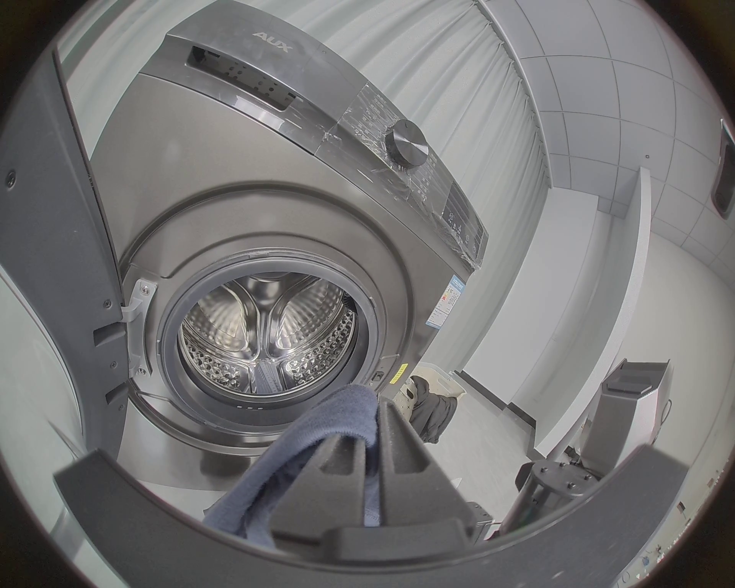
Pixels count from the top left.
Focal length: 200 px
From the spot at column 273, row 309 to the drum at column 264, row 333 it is 8.6 centimeters.
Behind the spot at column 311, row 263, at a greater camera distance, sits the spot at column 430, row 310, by 15.1 centimeters.
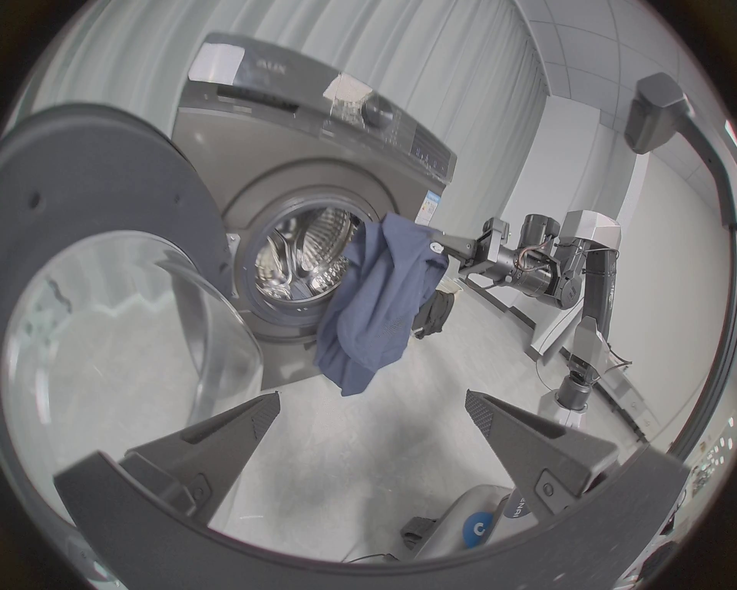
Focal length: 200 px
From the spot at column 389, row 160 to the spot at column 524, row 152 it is 256.6 centimeters.
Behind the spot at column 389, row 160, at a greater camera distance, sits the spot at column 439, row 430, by 33.3 centimeters.
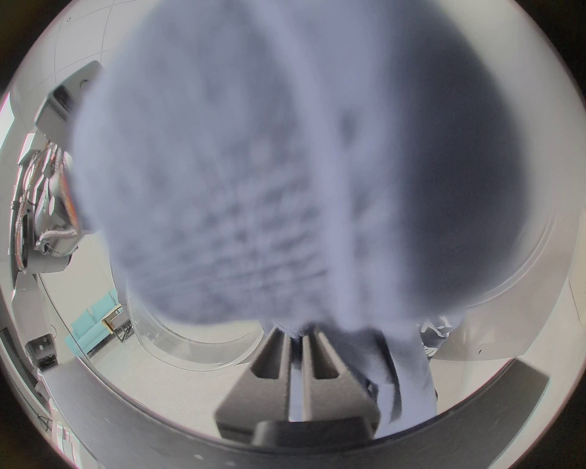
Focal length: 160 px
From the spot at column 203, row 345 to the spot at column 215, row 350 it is 2.9 centimeters.
